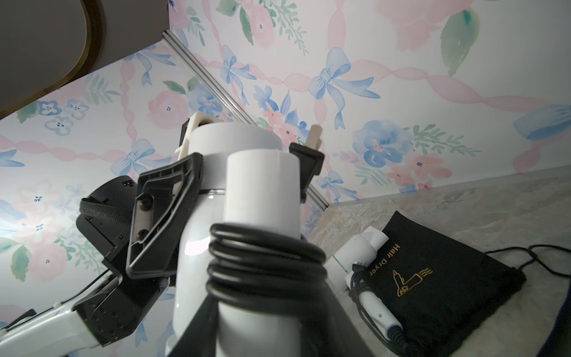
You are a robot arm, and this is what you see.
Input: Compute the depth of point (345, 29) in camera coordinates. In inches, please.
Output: 17.2 in, roughly.
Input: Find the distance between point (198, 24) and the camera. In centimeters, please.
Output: Somewhere near 75.3 cm.
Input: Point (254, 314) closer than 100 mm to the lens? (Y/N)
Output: Y
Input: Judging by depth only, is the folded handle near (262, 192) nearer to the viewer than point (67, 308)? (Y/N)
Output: Y
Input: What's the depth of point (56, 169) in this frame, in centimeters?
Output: That's 60.9 cm.
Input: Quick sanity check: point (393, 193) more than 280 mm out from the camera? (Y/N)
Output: Y
